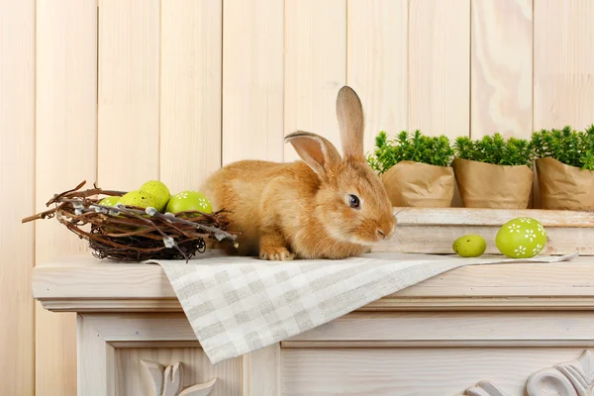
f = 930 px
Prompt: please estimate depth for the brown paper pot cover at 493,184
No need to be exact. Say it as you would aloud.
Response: One hundred twenty centimetres

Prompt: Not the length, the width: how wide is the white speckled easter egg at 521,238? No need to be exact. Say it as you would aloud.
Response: Six centimetres

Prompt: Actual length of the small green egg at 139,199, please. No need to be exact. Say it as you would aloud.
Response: Four centimetres

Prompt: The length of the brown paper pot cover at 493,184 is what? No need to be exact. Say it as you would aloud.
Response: Ten centimetres

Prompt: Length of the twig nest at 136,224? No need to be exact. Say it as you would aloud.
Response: Twenty-three centimetres

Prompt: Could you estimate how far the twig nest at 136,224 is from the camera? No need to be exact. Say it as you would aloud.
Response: Ninety-eight centimetres

